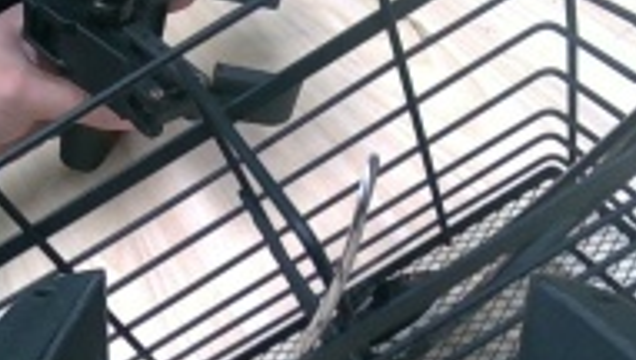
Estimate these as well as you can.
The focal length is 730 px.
**Question:** Could you estimate how far pixel <491, 81> is from the camera?
**Answer:** 13.8 inches

**Question:** What's the camera depth reading for pixel <148, 171>?
**Answer:** 7.4 inches

**Question:** Depth-wise, pixel <574, 11> or pixel <268, 208>: which comes first?
**Answer:** pixel <574, 11>

**Question:** Tell me the distance from the camera to pixel <281, 155>.
**Answer:** 14.2 inches

**Question:** Let me know the depth of pixel <561, 18>.
**Answer:** 14.3 inches

**Question:** How far does the camera sit from pixel <318, 85>?
**Answer:** 15.2 inches

